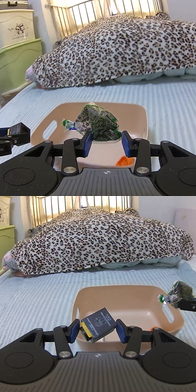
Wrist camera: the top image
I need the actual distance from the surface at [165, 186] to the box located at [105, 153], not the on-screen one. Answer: 326 mm
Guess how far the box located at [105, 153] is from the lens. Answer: 340 mm
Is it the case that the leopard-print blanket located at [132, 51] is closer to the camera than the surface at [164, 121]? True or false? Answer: false
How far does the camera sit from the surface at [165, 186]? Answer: 38 mm
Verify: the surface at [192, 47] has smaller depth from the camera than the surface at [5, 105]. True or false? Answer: true
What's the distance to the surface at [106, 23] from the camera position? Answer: 1229 mm
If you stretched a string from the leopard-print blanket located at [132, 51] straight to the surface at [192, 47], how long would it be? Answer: 334 mm
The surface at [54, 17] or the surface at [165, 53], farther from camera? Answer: the surface at [54, 17]
